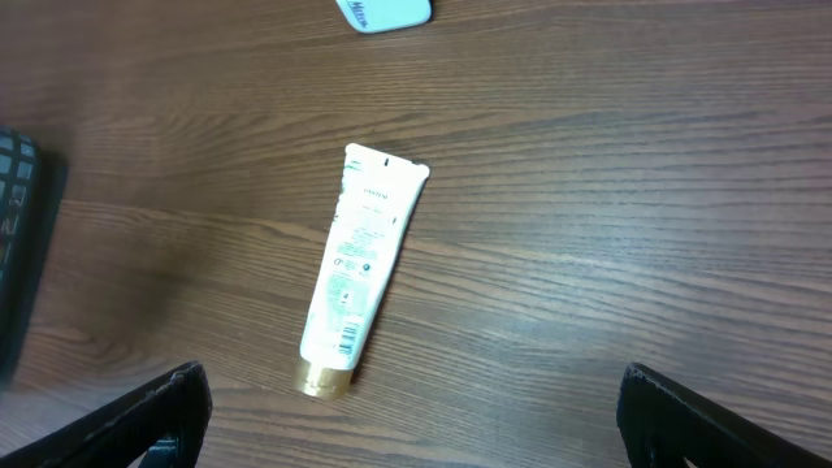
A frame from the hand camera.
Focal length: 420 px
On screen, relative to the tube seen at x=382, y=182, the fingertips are lower.
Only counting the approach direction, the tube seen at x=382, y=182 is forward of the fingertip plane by 28.8 centimeters.
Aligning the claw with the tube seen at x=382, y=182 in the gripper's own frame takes 2.8 centimeters to the left and 4.5 centimeters down.
